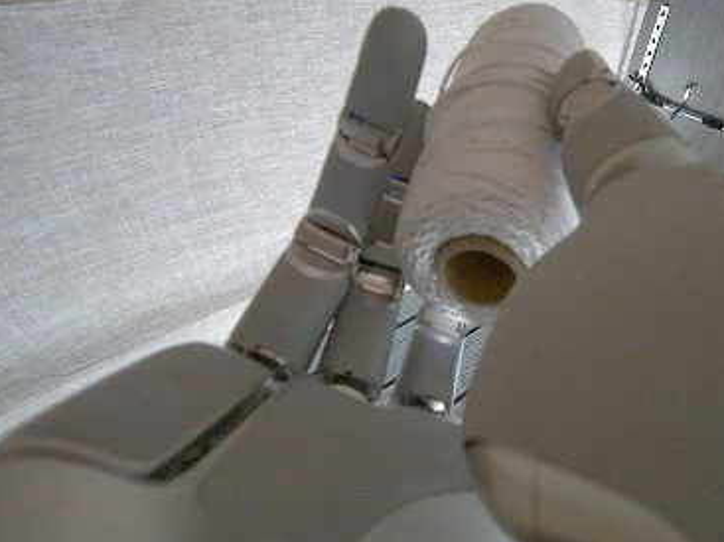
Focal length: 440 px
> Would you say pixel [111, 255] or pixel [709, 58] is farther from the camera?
pixel [709, 58]
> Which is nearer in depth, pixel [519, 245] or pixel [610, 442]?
pixel [610, 442]
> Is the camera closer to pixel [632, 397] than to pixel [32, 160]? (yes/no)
yes
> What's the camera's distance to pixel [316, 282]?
roughly 110 millimeters
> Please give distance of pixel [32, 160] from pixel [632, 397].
roughly 505 millimeters
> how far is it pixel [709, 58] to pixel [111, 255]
roughly 2093 millimeters
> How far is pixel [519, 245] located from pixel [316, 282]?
roughly 49 millimeters
